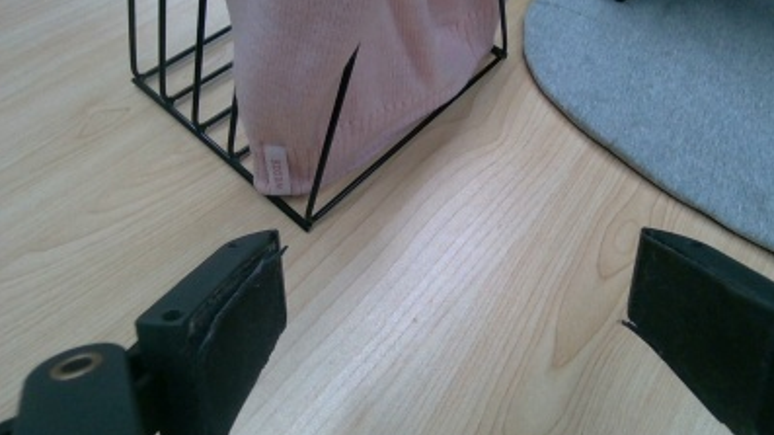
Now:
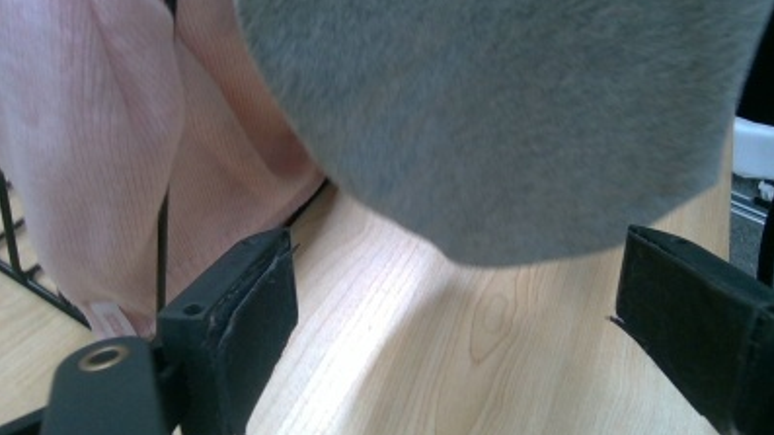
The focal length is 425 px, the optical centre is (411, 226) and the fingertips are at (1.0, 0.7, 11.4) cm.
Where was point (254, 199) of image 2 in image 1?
[419, 72]
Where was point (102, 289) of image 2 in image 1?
[279, 130]
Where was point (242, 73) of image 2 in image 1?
out of view
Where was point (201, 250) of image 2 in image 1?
[362, 115]
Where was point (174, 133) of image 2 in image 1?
out of view
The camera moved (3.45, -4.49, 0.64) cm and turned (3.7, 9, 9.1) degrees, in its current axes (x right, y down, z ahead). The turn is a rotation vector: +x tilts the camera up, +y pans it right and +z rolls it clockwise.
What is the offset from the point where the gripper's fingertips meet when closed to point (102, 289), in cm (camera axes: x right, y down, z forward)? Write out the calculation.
Match in image 1: (279, 130)
Lens distortion: small
Corrected for the turn = (279, 130) rotated by (-3.7, -9, -9.1) degrees = (191, 182)
Shift in y = 182 - 289 = -107 px
Pixels from centre = 182 - 226 = -44 px
Depth = (focal length * move down - pixels from centre * move ahead) / shift = (425 * (-4.49) - (-44) * 0.64) / (-107) = (-1908.25 - (-28.16)) / (-107) = -1880.09 / (-107) = 17.6 cm
Right of the camera: about -13.0 cm
Down from the camera: about 2.7 cm
From the fingertips = (right, down, depth) - fingertips = (-13.0, 2.7, 17.6) - (1.0, 0.7, 11.4) = (-14.0, 2.0, 6.2) cm
Between the fingers? no
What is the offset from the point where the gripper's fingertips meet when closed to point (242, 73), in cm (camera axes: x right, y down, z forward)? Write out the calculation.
Match in image 1: out of view, so can't triangulate
Depth by eye: about 17.2 cm
Right of the camera = (x - centre x) * depth / focal length = (242 - 411) * 17.2 / 425 = -6.8 cm
Down from the camera = (y - centre y) * depth / focal length = (73 - 226) * 17.2 / 425 = -6.2 cm
From the fingertips = (right, down, depth) - fingertips = (-6.8, -6.2, 17.2) - (1.0, 0.7, 11.4) = (-7.8, -6.9, 5.8) cm
Between the fingers? no
